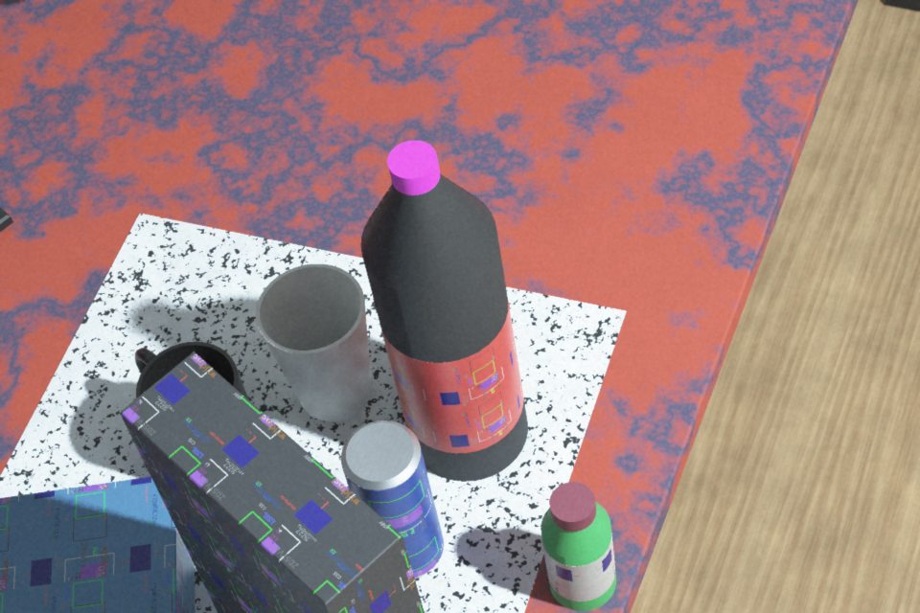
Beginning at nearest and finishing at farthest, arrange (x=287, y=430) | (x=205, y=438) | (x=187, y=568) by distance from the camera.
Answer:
(x=205, y=438)
(x=187, y=568)
(x=287, y=430)

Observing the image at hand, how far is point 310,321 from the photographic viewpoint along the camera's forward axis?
1388 millimetres

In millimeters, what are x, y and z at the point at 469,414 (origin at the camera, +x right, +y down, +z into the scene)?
(6, 74, 1282)

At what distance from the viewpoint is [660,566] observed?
2.072 meters

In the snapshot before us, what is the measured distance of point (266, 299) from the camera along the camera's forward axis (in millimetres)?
1342

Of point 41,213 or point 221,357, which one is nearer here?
point 221,357

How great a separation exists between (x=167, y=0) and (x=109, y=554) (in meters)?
0.599

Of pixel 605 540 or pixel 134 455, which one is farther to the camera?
pixel 134 455

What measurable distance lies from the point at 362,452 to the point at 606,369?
0.827 ft

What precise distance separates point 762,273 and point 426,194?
1219 mm

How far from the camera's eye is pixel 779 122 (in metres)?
1.519

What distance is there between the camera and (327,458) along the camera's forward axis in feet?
4.526

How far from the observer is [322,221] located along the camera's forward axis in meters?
1.513

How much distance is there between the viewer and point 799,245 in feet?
7.568

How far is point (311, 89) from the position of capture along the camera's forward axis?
1.600 m

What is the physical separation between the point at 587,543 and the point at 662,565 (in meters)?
0.877

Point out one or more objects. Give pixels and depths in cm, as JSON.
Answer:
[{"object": "bottle", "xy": [446, 318], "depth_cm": 118.9}]

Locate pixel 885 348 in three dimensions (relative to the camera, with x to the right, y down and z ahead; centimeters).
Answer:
(50.3, 4.9, 220.5)
